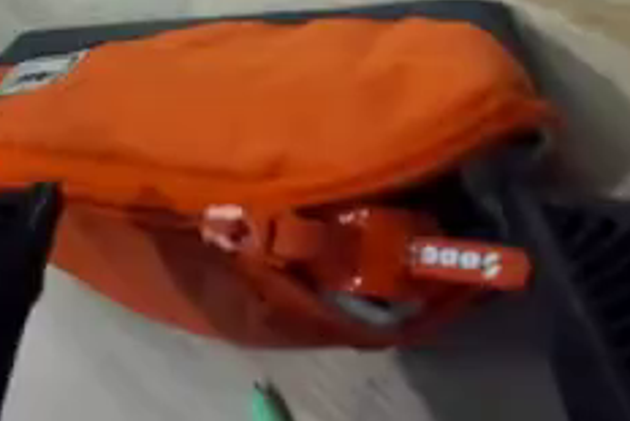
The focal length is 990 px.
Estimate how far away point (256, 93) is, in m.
0.232
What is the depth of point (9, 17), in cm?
41.6
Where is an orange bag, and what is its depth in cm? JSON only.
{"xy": [237, 137], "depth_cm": 22.1}
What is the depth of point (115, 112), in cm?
24.7
